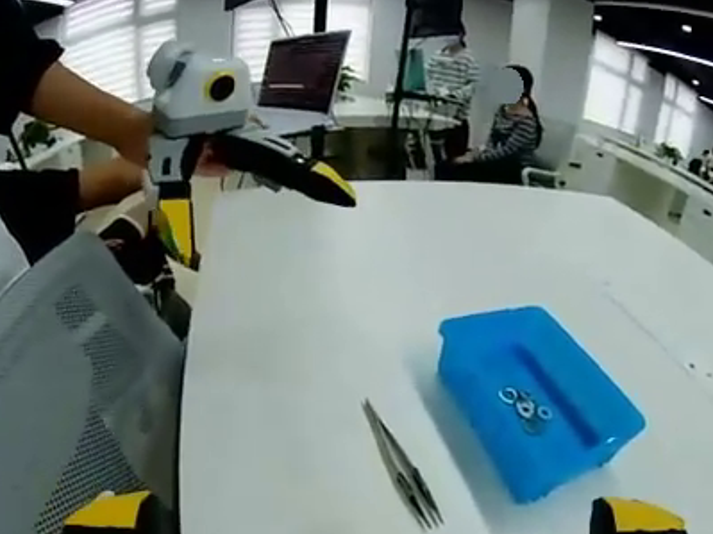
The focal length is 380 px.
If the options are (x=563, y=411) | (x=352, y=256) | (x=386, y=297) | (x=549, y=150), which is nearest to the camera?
(x=563, y=411)

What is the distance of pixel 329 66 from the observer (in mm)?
839

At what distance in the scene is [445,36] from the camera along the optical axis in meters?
1.688

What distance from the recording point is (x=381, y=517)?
210 millimetres

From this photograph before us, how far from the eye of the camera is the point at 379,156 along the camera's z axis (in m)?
2.751

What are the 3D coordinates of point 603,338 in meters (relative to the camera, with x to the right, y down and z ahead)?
(0.307, 0.078, 0.392)

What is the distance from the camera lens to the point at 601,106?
13.826 feet

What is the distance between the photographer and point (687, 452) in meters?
0.232

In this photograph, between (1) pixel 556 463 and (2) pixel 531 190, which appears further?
(2) pixel 531 190

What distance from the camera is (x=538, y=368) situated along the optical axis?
337 mm

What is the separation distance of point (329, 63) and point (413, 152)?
1764mm

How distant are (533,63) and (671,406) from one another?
14.424 ft

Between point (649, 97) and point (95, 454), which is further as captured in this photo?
point (649, 97)

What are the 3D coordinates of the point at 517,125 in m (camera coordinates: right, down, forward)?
(0.908, -0.860, 1.961)

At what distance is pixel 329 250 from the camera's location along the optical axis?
0.543 m

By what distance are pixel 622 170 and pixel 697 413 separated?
121.63 inches

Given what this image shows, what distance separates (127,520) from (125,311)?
0.929ft

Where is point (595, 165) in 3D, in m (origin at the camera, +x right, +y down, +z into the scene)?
(2.089, -1.007, 2.810)

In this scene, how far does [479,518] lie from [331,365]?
0.190 metres

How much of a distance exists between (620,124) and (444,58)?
170.86 inches

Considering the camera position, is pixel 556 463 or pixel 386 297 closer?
pixel 556 463

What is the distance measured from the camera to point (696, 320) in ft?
1.456

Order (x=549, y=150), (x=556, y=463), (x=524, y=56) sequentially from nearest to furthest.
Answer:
(x=556, y=463) < (x=549, y=150) < (x=524, y=56)
